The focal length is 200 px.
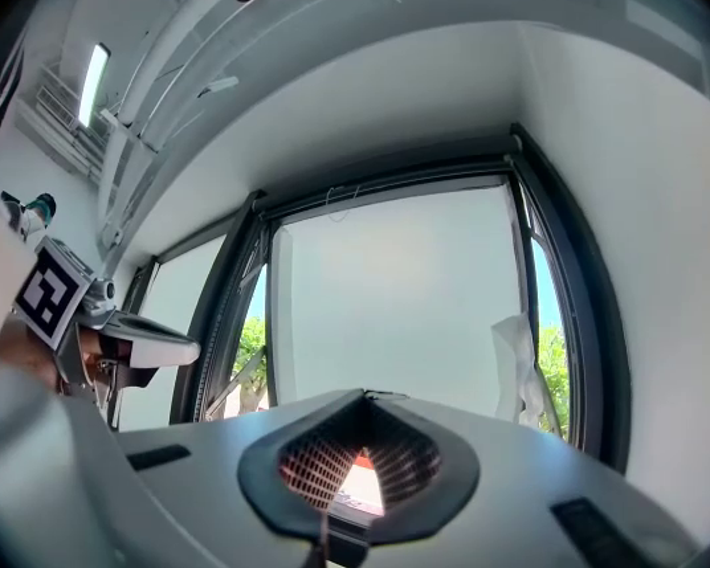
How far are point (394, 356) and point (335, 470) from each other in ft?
1.508

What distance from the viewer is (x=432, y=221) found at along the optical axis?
51.8 cm

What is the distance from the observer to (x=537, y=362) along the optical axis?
0.304 m

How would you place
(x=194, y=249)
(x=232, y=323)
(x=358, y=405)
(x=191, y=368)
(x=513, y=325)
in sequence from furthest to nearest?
(x=194, y=249) → (x=232, y=323) → (x=191, y=368) → (x=513, y=325) → (x=358, y=405)

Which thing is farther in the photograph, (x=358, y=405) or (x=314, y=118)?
(x=314, y=118)

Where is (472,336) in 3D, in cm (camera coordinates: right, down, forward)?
(28.4, 12.8, 43.1)

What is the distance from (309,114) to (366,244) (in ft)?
1.329

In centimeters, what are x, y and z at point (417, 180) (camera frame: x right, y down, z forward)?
(15.9, -26.6, 46.6)

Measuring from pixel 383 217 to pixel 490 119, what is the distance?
0.409 metres

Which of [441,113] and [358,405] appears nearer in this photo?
[358,405]

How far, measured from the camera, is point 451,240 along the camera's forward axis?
488 mm

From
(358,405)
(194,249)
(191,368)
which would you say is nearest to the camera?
(358,405)

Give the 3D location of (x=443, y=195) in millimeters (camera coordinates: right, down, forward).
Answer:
(249, -255, 515)

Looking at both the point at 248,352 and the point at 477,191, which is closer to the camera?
the point at 477,191

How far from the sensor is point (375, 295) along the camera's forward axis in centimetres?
55.5

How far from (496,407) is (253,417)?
1.807 ft

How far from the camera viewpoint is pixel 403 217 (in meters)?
0.556

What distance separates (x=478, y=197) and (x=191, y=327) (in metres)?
0.913

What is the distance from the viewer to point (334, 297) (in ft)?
2.002

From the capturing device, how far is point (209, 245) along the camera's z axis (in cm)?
95.9

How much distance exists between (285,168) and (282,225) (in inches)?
8.17

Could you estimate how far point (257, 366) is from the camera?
0.642 meters

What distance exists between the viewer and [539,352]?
307 mm
